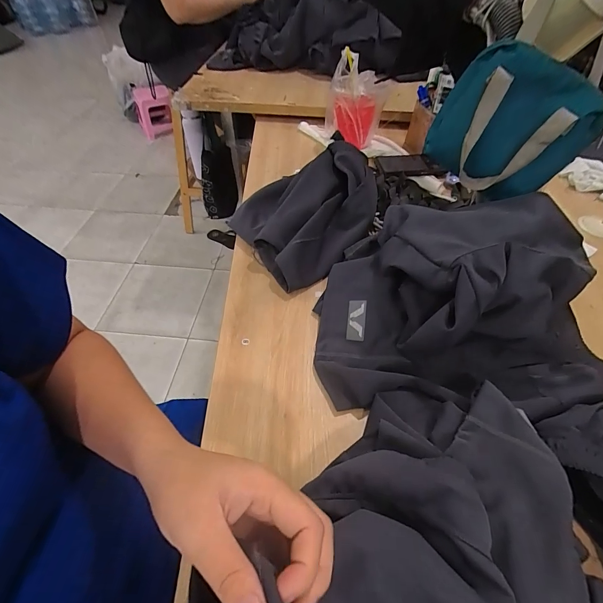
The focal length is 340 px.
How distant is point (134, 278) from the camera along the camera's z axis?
5.410 feet

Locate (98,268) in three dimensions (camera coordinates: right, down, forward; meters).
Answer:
(-1.000, -0.162, 1.662)

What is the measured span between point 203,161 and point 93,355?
3.640 ft

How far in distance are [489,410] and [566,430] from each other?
3.38 inches

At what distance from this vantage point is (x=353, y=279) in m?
0.508

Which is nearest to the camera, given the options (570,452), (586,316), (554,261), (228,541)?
(228,541)

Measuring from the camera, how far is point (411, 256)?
41.3 centimetres

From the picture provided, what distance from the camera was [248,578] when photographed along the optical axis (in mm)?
173

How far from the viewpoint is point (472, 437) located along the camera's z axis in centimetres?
34.8

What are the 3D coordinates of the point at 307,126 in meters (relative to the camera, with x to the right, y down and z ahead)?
(0.015, -0.477, 0.923)

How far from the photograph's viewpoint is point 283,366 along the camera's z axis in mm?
461

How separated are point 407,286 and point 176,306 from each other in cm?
130.4

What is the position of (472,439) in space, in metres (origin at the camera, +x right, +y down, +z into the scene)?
(0.175, 0.141, 0.346)

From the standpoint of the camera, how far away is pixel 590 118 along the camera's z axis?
1.377 feet

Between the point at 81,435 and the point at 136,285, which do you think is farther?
the point at 136,285

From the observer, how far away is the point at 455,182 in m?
0.745

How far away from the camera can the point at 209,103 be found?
0.930 metres

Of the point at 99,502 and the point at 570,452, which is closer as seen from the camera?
the point at 99,502

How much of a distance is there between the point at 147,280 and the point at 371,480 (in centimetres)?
158.3

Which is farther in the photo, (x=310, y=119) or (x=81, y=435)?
(x=310, y=119)

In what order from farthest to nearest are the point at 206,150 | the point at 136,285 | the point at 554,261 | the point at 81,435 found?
the point at 136,285 → the point at 206,150 → the point at 554,261 → the point at 81,435

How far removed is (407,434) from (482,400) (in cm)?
9.2

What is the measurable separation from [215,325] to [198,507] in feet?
4.218
